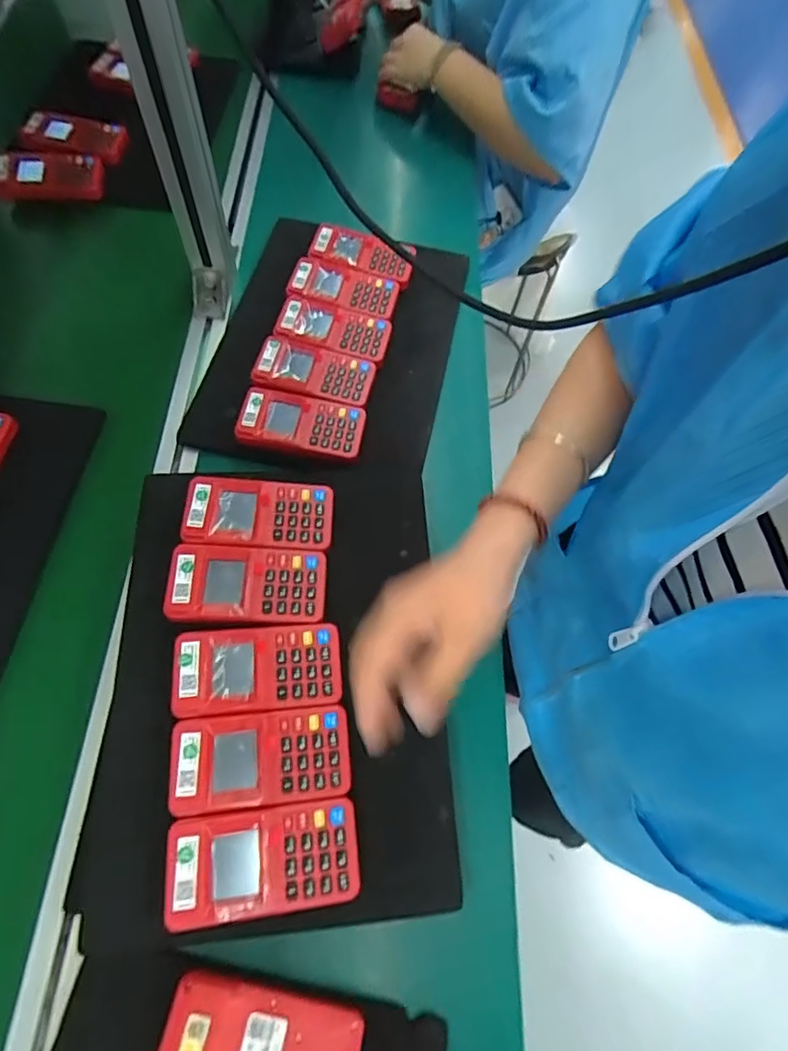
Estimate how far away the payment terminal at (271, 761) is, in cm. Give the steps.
Endpoints: (169, 771), (349, 752)
Real size ≈ 13.0 cm
Apparent size = √((349 - 169)² + (771 - 752)²) = 181 px
Focal length ≈ 540 px
Distance = focal length × real size / apparent size = 540 × 13.0 / 181 = 38.8 cm
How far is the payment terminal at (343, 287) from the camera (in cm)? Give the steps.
Endpoints: (291, 273), (397, 301)
Real size ≈ 12.2 cm
Apparent size = √((397 - 291)² + (301 - 273)²) = 110 px
Distance = focal length × real size / apparent size = 540 × 12.2 / 110 = 59.9 cm
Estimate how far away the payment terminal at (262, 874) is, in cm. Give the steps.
Endpoints: (164, 879), (358, 851)
Real size ≈ 13.1 cm
Apparent size = √((358 - 164)² + (879 - 851)²) = 196 px
Distance = focal length × real size / apparent size = 540 × 13.1 / 196 = 36.1 cm
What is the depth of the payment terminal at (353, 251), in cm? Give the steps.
Endpoints: (313, 236), (411, 269)
Real size ≈ 12.0 cm
Apparent size = √((411 - 313)² + (269 - 236)²) = 103 px
Distance = focal length × real size / apparent size = 540 × 12.0 / 103 = 62.9 cm
